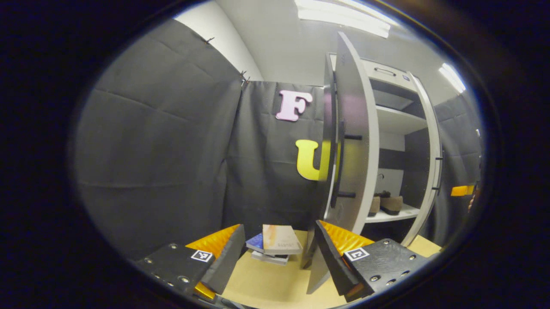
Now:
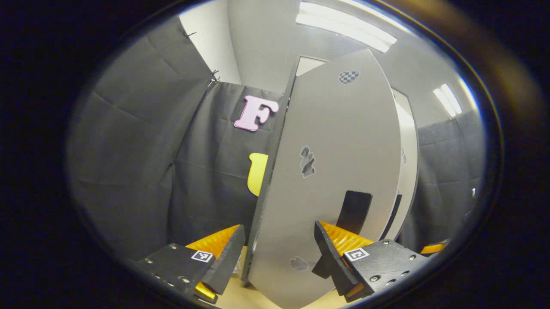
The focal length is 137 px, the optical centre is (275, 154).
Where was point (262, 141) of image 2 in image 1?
[304, 129]
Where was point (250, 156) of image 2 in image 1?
[296, 143]
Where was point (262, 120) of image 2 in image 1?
[300, 110]
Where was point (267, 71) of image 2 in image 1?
[287, 66]
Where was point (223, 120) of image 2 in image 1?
[265, 115]
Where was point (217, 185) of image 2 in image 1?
[270, 172]
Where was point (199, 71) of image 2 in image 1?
[229, 72]
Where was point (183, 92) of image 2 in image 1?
[221, 93]
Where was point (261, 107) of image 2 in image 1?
[297, 99]
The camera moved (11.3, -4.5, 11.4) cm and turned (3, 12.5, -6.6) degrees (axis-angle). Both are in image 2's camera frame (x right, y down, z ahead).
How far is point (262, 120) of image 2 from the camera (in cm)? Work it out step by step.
Match in image 1: (300, 110)
Lens distortion: too large to triangulate
Estimated depth ~ 100.1 cm
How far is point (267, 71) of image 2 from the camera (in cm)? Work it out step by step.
Match in image 1: (287, 66)
Lens distortion: too large to triangulate
Estimated depth ~ 210.7 cm
